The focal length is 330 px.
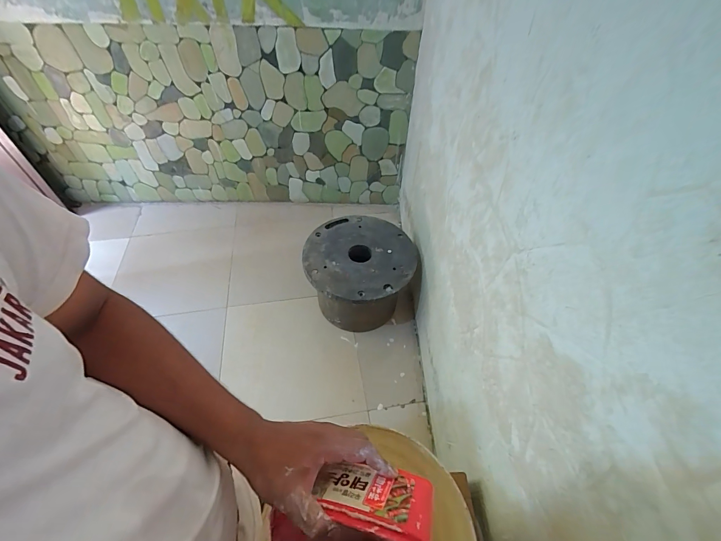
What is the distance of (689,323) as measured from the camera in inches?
12.34

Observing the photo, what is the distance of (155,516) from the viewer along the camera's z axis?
0.750 ft

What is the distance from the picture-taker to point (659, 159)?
346mm

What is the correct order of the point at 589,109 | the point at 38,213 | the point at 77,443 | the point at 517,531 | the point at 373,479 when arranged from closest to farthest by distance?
1. the point at 77,443
2. the point at 38,213
3. the point at 373,479
4. the point at 589,109
5. the point at 517,531

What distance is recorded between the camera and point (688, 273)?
1.032 ft

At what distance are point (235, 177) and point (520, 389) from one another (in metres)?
1.926

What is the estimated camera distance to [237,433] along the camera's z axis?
0.319 metres

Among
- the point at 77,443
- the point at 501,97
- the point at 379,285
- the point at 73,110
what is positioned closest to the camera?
the point at 77,443

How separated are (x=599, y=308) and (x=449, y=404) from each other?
0.749 m

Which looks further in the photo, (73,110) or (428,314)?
(73,110)

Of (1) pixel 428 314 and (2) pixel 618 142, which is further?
(1) pixel 428 314

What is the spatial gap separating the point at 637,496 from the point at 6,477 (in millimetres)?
551

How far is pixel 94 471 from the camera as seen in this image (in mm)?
208

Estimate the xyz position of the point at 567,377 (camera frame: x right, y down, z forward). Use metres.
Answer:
(0.311, 0.161, 0.492)

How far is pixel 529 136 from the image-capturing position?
23.55 inches

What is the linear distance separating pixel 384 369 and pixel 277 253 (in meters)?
0.969

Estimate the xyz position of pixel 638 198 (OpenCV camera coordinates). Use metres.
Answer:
(0.314, -0.082, 0.370)

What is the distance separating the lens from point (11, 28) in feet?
4.393

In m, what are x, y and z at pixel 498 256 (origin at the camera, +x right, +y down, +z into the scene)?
(0.305, -0.031, 0.724)

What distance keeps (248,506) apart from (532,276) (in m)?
0.563

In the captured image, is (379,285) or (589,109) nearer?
(589,109)

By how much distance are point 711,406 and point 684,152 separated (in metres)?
0.239

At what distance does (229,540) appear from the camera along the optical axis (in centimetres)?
30.6
